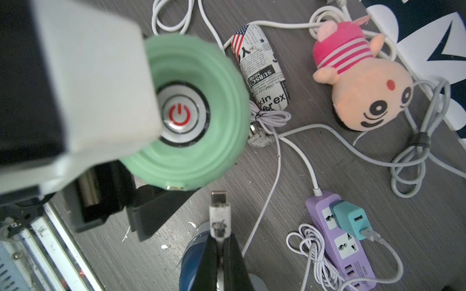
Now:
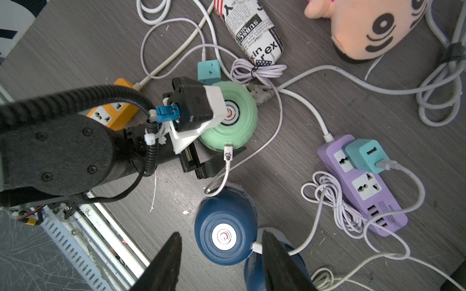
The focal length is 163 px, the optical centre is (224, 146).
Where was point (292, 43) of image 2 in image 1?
[296, 97]
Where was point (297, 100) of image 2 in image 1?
[294, 150]
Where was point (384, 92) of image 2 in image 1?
[367, 160]
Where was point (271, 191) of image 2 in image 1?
[258, 235]
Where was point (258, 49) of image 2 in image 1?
[267, 97]
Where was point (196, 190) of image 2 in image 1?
[180, 224]
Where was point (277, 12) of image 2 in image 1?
[287, 66]
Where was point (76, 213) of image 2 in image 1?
[24, 231]
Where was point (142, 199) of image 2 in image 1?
[116, 225]
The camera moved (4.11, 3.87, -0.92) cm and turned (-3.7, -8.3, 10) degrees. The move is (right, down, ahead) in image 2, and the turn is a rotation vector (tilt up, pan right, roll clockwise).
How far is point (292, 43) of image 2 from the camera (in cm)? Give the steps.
In image 1: (296, 97)
Lens distortion: small, but non-square pixels can throw off triangulation
Depth ~ 29.9 cm
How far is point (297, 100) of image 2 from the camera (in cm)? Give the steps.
In image 1: (294, 150)
Lens distortion: small
Without the rotation = (294, 150) rotated by (3.7, 8.3, -10) degrees = (323, 124)
Disparity in x = 323 - 297 = 26 px
Pixels from centre = 323 - 224 = 99 px
Depth = (focal length * move right - pixels from centre * move ahead) / disparity = (163 * 4.11 - 99 * (-0.92)) / 26 = (669.93 - (-91.08)) / 26 = 761.01 / 26 = 29.3 cm
